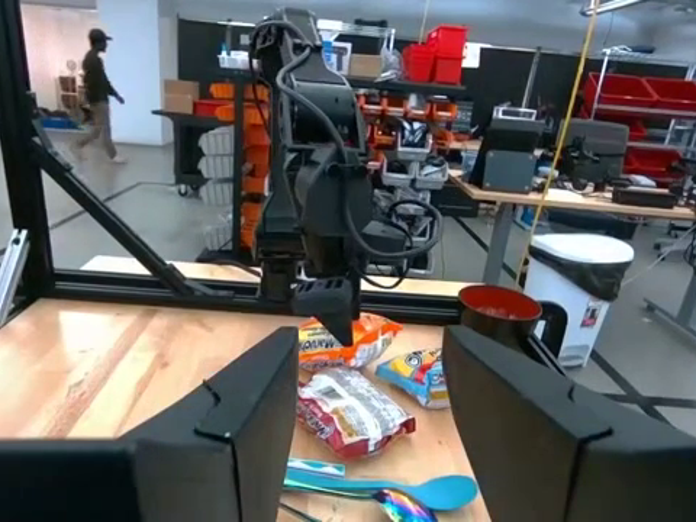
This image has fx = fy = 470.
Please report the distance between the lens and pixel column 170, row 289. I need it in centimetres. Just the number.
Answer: 70.4
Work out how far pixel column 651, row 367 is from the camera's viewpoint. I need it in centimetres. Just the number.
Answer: 240.4
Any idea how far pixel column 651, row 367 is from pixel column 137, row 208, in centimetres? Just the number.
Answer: 368.0
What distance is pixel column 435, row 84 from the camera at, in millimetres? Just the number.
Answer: 2148
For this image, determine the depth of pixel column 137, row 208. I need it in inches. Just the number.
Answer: 149.4
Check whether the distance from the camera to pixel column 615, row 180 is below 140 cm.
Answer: No
